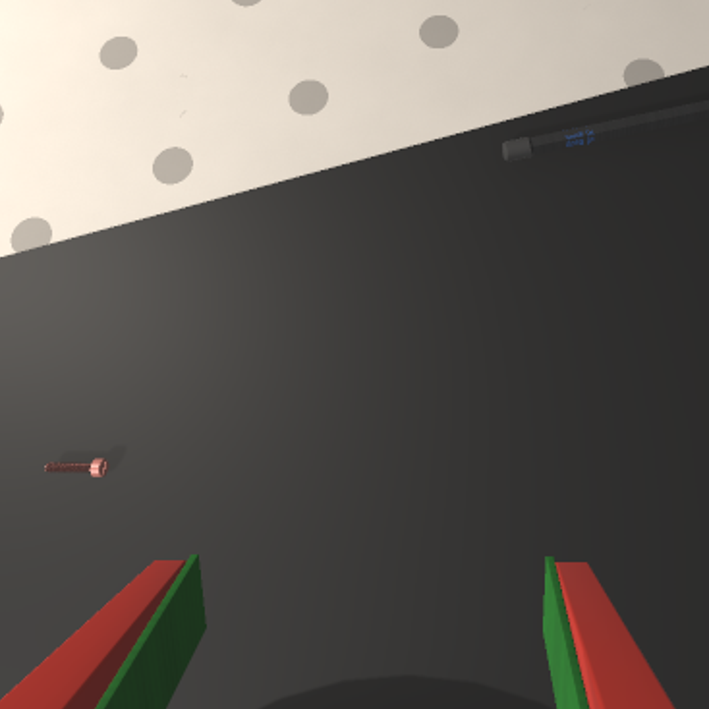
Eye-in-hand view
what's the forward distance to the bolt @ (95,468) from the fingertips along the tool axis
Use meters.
0.12 m
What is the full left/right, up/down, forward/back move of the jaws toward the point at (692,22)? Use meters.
right: 0.10 m, up: 0.10 m, forward: 0.20 m
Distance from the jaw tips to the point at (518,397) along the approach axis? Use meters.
0.13 m
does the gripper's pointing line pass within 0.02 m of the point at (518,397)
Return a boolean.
false
